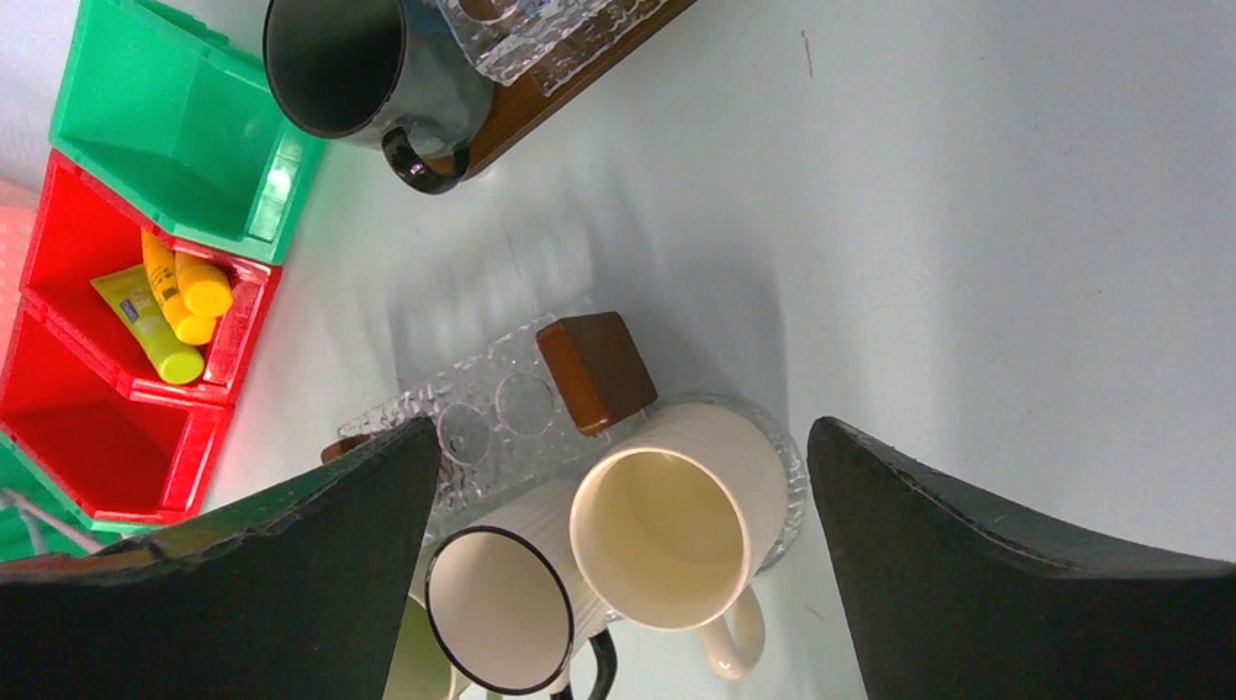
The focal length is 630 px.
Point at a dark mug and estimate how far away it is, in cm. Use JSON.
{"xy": [349, 72], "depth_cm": 35.4}
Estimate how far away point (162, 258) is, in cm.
47.8
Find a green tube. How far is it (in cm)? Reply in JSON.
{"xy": [121, 288], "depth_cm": 49.5}
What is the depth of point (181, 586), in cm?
6.2
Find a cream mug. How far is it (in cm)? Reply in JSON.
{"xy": [679, 503], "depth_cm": 37.8}
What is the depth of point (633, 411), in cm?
33.9
